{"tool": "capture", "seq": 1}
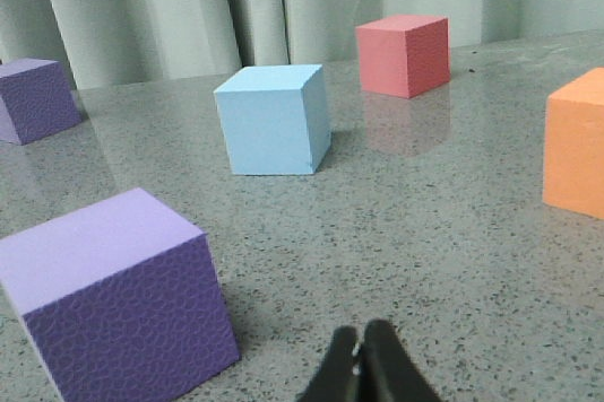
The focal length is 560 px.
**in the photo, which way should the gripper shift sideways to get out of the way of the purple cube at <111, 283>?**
Right

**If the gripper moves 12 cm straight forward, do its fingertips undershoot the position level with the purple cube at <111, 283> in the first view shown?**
No

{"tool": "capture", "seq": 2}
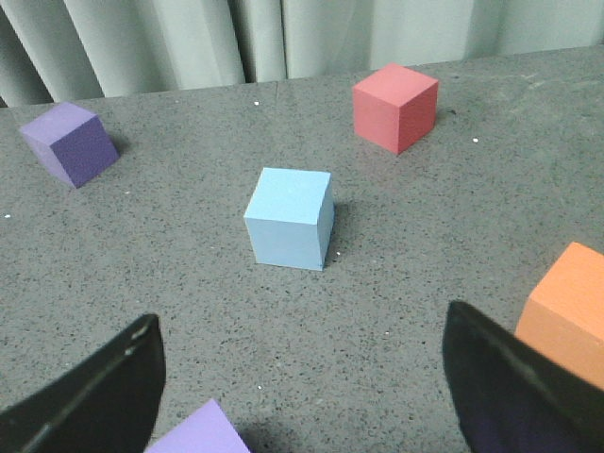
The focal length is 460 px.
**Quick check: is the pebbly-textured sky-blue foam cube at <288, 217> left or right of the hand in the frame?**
Left

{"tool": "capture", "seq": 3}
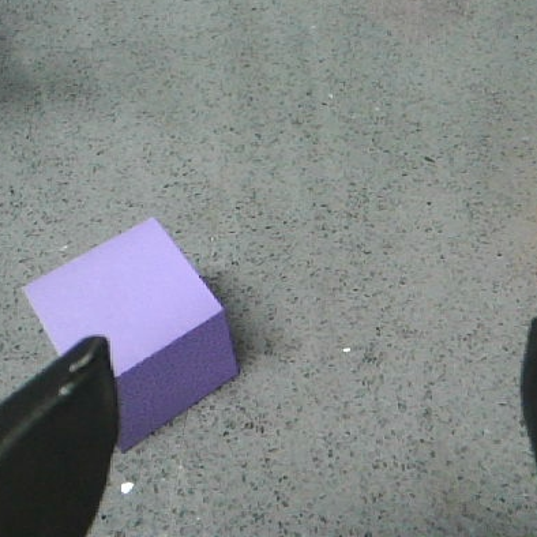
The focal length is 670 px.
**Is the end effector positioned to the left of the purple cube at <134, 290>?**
No

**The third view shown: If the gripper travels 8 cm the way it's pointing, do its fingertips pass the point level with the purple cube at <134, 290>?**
No

